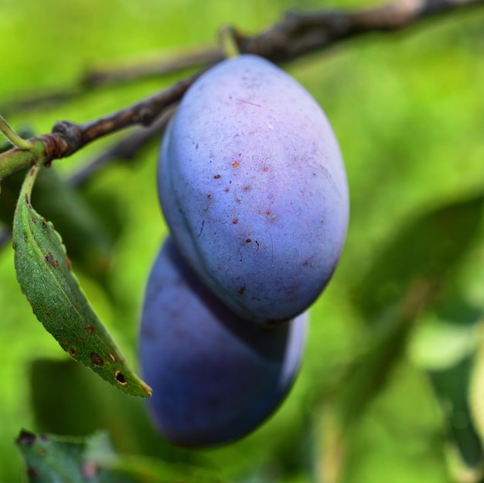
<question>So how far away from us is the plum stem located at (229, 42) in this picture?
1) 33.9 centimetres
2) 21.5 centimetres</question>
<answer>2</answer>
<question>How far away from the viewer does the plum located at (255, 189) sit?
1) 18.2 centimetres
2) 8.5 centimetres</question>
<answer>1</answer>
<question>how much behind the spot at (25, 261) is the spot at (168, 333)
1) 2.5 centimetres
2) 1.1 centimetres
3) 1.7 centimetres
4) 3.8 centimetres</question>
<answer>4</answer>
<question>Of the spot at (450, 350) and the leaf located at (64, 297), which has the smaller depth?
1) the leaf located at (64, 297)
2) the spot at (450, 350)</question>
<answer>1</answer>
